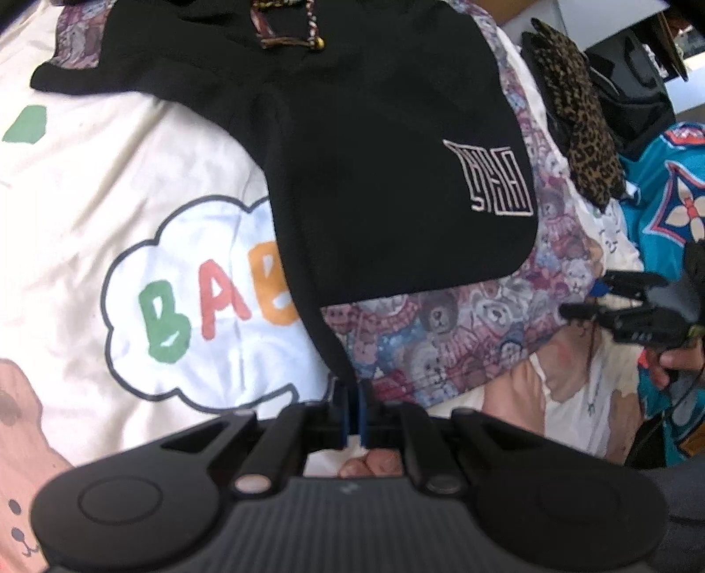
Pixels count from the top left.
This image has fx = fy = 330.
Is the cartoon bedsheet at [133, 186] or is the surface at [573, 389] the farther one from the camera?
the surface at [573, 389]
Is the surface at [285, 50] or is the surface at [136, 95] the farther one from the camera?
the surface at [285, 50]
Is the surface at [334, 30] or is the surface at [527, 461] the farther one from the camera?
the surface at [334, 30]
Is the surface at [201, 364] or is the surface at [435, 450] the farther one from the camera?
the surface at [201, 364]
Tell me the distance between the surface at [435, 450] and the cartoon bedsheet at [133, 186].
7.4 inches
